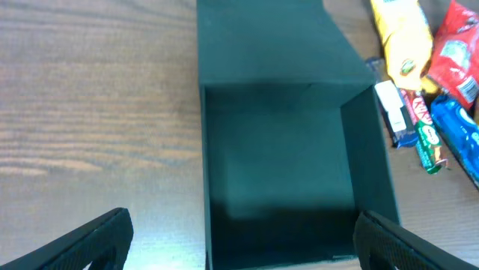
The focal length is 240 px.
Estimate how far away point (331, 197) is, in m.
0.32
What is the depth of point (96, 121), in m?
0.31
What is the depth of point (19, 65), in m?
0.31
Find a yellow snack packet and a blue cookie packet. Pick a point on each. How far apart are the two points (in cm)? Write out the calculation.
Yellow snack packet: pixel (401, 22), depth ≈ 35.0 cm
Blue cookie packet: pixel (458, 128), depth ≈ 32.9 cm
Gap across the image ≈ 16.8 cm
Depth gap = 35.0 - 32.9 = 2.1 cm
Total distance = sqrt(gap across the image^2 + depth gap^2) = sqrt(16.8^2 + 2.1^2) = 16.9 cm
